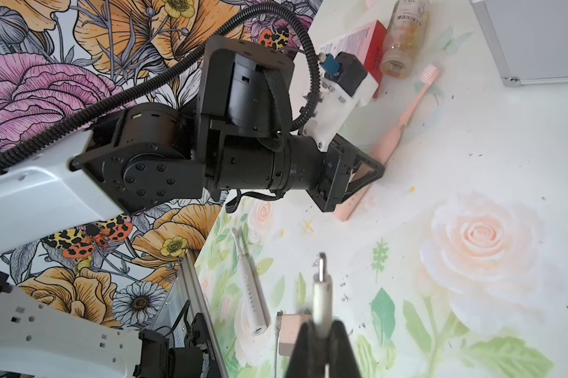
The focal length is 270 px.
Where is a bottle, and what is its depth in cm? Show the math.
Position in the image: (402, 45)
Edge pixels: (387, 29), (422, 39)
Size in the image = √((422 − 387)² + (39 − 29)²) = 36 px
Real size ≈ 5.3 cm
Depth = focal length × real size / size in the image = 270 × 5.3 / 36 = 39.8 cm
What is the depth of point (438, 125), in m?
0.328
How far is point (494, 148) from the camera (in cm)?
27.6
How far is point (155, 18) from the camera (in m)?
0.549
